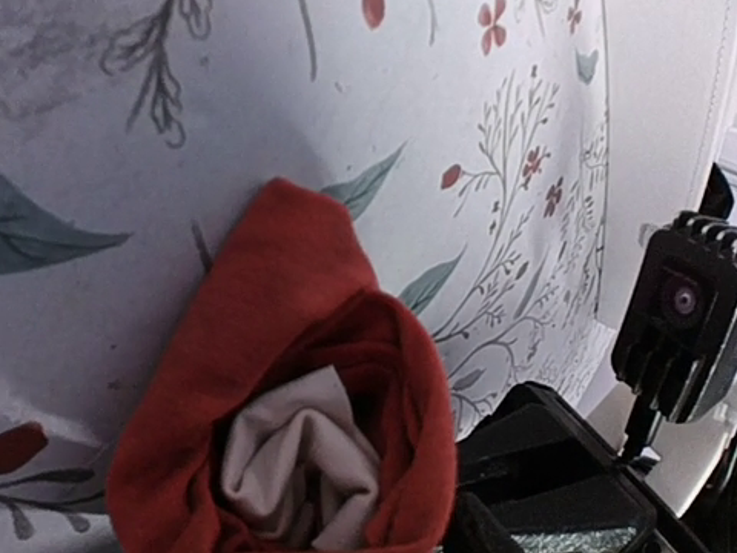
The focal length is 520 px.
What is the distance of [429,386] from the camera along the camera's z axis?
0.225 ft

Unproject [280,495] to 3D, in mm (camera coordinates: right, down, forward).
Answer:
(-11, 28, 63)

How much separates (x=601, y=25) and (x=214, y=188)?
0.16m

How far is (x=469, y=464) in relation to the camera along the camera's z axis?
0.439ft

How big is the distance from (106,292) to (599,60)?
183mm

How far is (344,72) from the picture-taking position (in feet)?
0.25

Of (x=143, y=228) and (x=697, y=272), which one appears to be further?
(x=697, y=272)

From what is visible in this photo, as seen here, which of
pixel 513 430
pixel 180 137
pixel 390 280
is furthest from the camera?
pixel 513 430

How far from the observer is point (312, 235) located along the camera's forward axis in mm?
74

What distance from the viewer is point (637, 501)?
5.04 inches

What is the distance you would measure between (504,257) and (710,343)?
0.231ft

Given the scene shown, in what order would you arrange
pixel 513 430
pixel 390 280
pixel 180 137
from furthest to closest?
1. pixel 513 430
2. pixel 390 280
3. pixel 180 137

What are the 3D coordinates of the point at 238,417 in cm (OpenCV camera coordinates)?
(-1.7, 1.9, 6.8)

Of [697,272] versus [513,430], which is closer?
[697,272]

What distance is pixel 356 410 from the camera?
7.5cm

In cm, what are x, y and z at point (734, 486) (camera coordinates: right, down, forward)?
(14.6, 8.4, 16.3)

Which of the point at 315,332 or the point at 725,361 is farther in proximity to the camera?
the point at 725,361

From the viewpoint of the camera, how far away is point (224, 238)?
0.237ft

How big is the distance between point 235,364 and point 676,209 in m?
0.23

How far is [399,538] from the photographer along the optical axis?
0.198 feet

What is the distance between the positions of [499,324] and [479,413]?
0.06m

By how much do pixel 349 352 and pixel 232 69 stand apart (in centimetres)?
4.2

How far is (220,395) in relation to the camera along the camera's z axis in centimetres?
6.6
